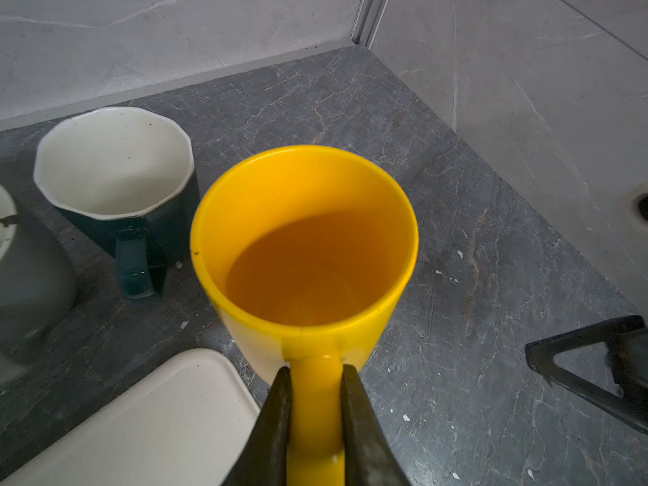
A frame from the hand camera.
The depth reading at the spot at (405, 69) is 21 inches.
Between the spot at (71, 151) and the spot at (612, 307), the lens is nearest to the spot at (71, 151).
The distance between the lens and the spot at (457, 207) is 15 inches.
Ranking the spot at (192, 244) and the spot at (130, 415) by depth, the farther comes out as the spot at (130, 415).
